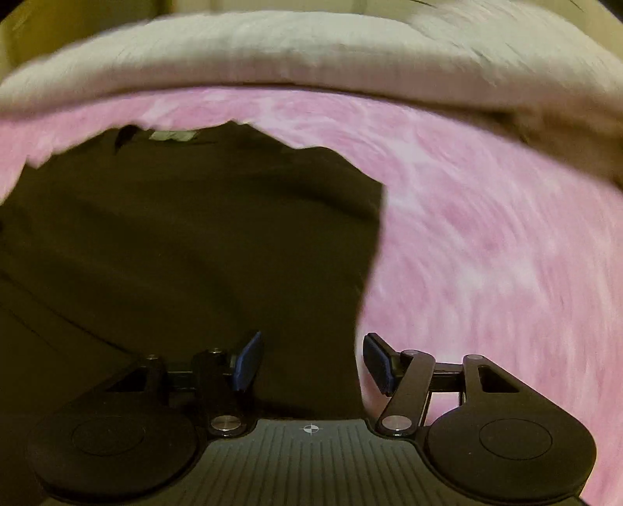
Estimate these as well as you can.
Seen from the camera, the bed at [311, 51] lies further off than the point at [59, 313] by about 174mm.
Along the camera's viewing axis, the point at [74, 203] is 210mm out.
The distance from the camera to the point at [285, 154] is 250mm.
